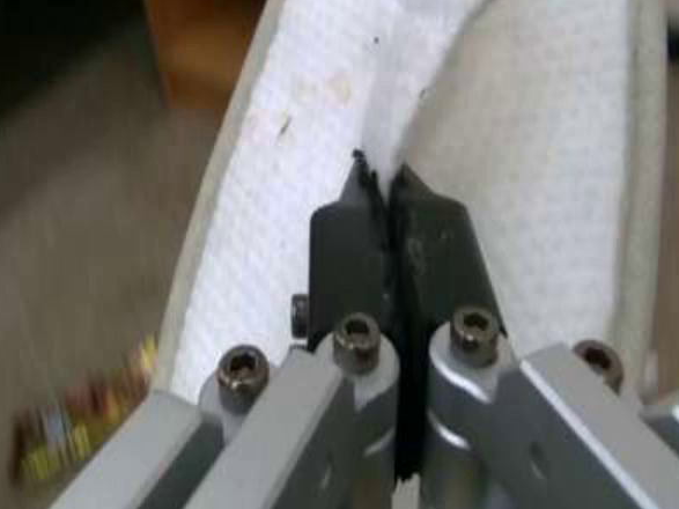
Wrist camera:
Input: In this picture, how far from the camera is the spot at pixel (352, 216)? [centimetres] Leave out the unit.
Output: 11.9
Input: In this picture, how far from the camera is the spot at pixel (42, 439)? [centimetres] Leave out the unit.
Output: 57.8
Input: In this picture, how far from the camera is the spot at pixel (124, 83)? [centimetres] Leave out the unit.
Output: 96.6
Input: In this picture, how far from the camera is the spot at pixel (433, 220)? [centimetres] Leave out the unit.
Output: 11.6
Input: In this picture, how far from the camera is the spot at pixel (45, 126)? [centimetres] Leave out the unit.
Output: 91.5
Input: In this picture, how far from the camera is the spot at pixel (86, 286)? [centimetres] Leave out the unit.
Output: 69.6
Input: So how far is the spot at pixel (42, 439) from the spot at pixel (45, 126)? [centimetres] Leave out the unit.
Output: 48.9
